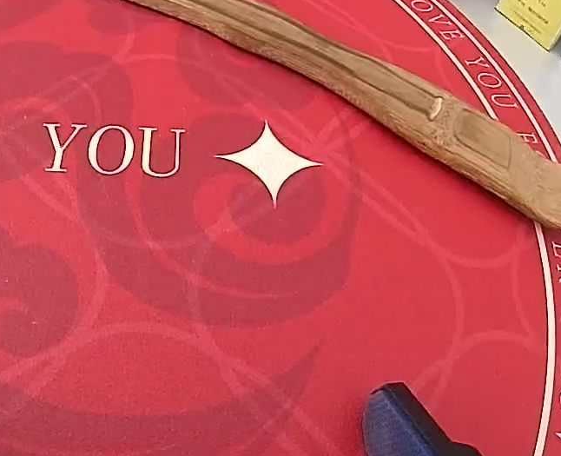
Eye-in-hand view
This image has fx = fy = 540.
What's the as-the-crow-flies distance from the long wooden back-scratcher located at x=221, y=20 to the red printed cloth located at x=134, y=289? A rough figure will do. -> about 100 mm
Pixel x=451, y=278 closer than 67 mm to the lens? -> no
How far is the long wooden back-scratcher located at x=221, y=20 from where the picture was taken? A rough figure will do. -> about 172 mm
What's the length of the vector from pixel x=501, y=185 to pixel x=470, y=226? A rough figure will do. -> about 18 mm
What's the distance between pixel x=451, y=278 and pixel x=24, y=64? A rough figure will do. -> about 146 mm
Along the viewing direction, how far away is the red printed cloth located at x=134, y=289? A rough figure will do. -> about 121 mm
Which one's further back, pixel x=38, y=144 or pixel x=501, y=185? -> pixel x=501, y=185
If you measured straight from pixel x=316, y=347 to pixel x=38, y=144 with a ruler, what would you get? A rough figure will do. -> about 93 mm
